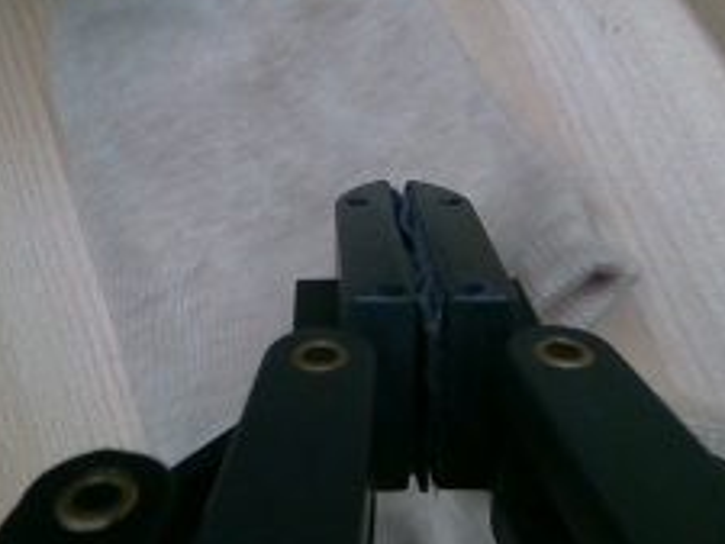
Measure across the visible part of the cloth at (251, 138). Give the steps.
Actual size ~ 8.4 cm
Opposite edges: (75, 197), (473, 66)
Size in the image = sqrt((473 - 75)**2 + (197 - 66)**2) = 419 px
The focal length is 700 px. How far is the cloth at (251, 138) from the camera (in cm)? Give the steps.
Distance = focal length * actual size / size in the image = 700 * 8.4 / 419 = 14.0 cm
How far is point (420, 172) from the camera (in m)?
0.122
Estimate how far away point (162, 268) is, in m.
0.131
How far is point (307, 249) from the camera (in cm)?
12.0
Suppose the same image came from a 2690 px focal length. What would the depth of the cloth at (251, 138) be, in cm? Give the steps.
Distance = focal length * actual size / size in the image = 2690 * 8.4 / 419 = 53.9 cm
